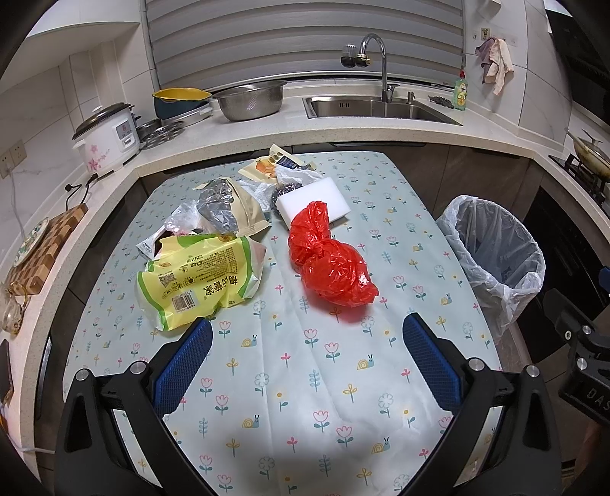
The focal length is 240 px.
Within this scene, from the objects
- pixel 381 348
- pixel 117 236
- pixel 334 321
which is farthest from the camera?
pixel 117 236

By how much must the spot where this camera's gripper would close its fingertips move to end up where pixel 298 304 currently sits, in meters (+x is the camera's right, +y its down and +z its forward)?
(-0.009, 0.036, 0.159)

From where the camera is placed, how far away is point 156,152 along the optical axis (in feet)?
2.07

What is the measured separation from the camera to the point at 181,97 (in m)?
0.84

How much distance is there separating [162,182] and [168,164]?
0.08 meters

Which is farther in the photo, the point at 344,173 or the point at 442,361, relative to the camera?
the point at 344,173

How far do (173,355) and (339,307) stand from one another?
0.23m

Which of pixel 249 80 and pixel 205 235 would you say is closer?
pixel 205 235

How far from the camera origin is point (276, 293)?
0.30 m

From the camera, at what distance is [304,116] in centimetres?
66.4

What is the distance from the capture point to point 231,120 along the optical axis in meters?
0.72

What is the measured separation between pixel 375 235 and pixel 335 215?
0.234 ft

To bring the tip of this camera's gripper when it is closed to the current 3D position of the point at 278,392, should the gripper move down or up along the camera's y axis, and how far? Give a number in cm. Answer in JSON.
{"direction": "down", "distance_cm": 11.8}

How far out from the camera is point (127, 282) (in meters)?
0.34

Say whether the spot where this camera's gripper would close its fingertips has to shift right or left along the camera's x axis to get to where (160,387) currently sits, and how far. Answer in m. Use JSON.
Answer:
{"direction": "left", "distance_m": 0.050}

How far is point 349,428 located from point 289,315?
0.15 metres

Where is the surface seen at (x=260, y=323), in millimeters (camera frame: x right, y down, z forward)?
(-56, 93, 274)

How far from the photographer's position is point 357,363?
0.23 metres

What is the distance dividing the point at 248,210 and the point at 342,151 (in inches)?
15.43

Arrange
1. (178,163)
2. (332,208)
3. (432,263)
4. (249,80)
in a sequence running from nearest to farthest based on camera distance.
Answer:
(432,263) < (332,208) < (178,163) < (249,80)

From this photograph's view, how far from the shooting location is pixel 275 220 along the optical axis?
411 millimetres

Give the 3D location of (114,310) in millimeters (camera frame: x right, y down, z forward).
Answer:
(-333, 109, 295)

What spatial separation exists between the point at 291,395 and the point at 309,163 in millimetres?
508

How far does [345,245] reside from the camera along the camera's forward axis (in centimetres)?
26.6

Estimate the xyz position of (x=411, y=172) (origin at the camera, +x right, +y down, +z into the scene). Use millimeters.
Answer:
(341, -243, 680)

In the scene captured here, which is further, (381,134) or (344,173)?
(381,134)

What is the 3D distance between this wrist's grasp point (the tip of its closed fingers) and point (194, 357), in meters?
0.07
